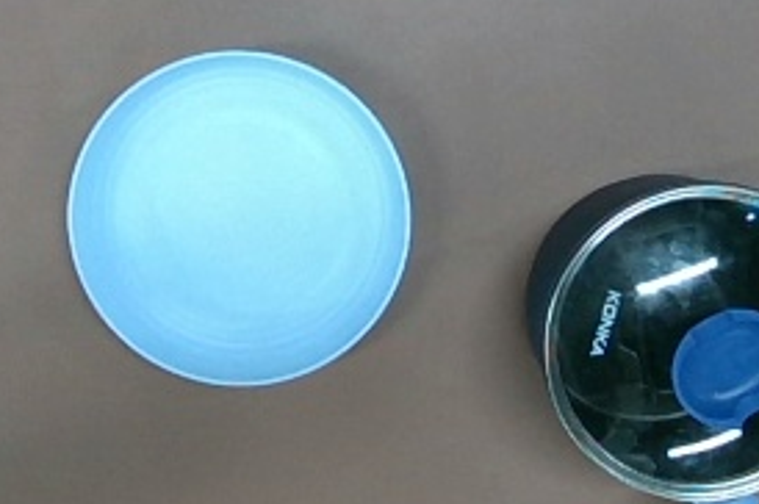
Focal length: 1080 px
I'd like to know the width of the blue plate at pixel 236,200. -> 198 mm
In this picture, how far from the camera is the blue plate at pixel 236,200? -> 635 mm
